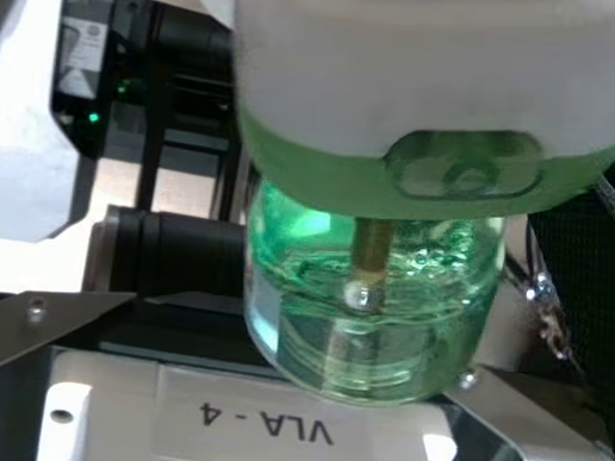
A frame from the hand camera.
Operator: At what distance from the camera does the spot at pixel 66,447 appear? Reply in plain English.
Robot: Looks like 364 millimetres.
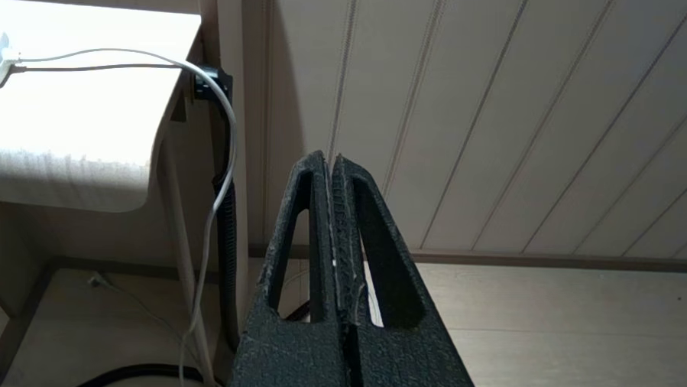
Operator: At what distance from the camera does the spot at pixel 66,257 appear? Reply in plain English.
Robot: Looks like 1084 millimetres.
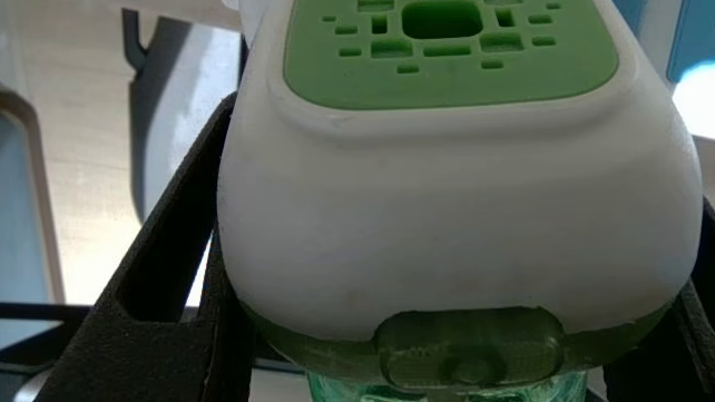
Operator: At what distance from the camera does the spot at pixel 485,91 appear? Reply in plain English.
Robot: Looks like 76 millimetres.
